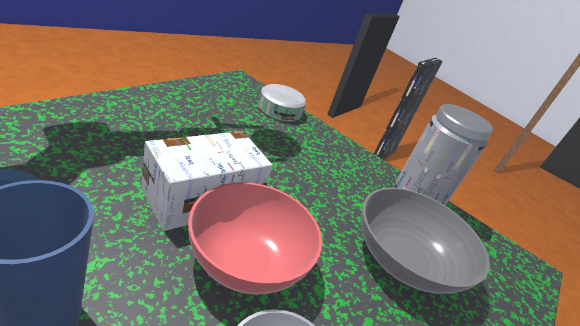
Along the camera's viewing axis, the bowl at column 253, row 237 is 16.5 in out.
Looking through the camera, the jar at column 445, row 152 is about 19.6 in away.
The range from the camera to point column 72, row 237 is 11.0 in.
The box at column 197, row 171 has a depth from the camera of 15.2 in.
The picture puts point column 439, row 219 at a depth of 19.7 in.
